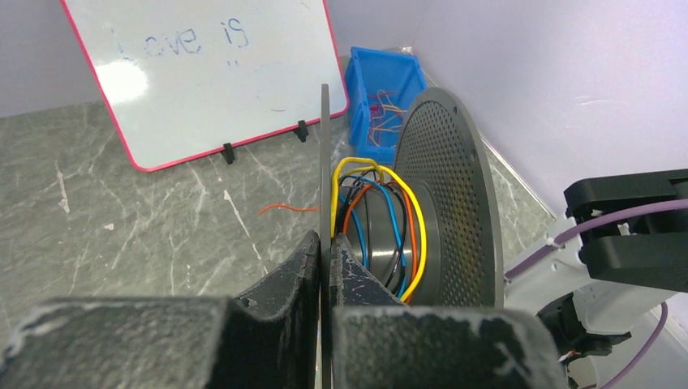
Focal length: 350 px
camera-to-surface at (664, 190) distance:
29.9 cm.
the surface at (122, 18) camera depth:
52.6 cm.
depth at the surface at (86, 157):
57.9 cm.
